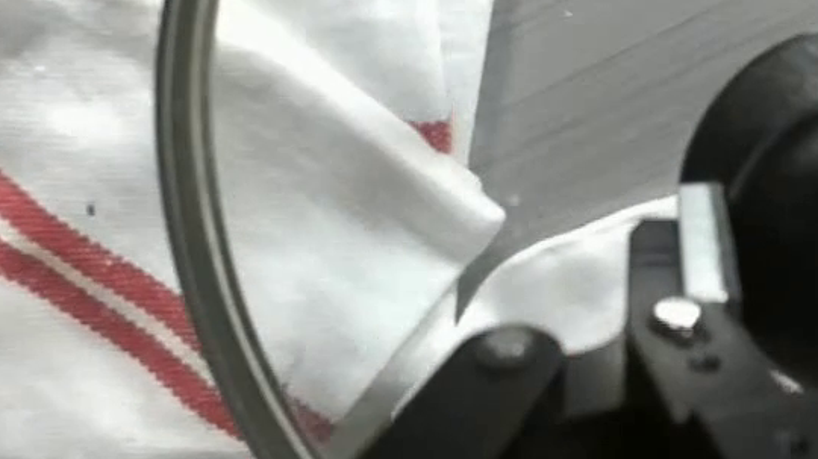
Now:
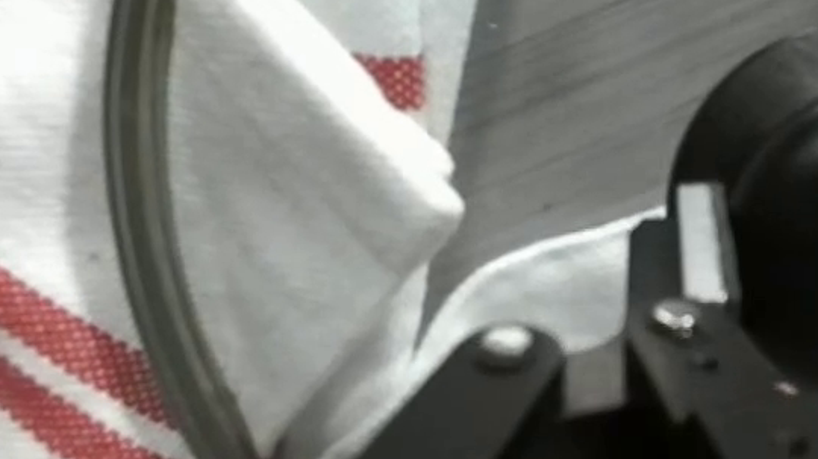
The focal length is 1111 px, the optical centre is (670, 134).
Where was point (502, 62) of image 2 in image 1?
[493, 106]
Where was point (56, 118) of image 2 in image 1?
hidden
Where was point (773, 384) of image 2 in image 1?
on the gripper
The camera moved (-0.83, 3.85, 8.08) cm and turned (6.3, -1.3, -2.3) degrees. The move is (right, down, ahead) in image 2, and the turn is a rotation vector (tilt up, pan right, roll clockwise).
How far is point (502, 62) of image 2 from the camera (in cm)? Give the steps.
Same point in image 1: (493, 106)
Lens distortion: small
Without the rotation = (493, 106) rotated by (-6.3, 1.3, 2.3) degrees = (517, 222)
Shift in y = 222 − 62 = 160 px
Pixels from centre = 222 − 134 = 88 px
Depth = (focal length × move down − pixels from centre × move ahead) / shift = (1111 × 3.85 − 88 × 8.08) / 160 = (4277.35 − 711.04) / 160 = 3566.31 / 160 = 22.3 cm
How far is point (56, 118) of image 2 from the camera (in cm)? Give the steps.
Same point in image 1: hidden, so can't triangulate
Depth by eye ≈ 19.8 cm
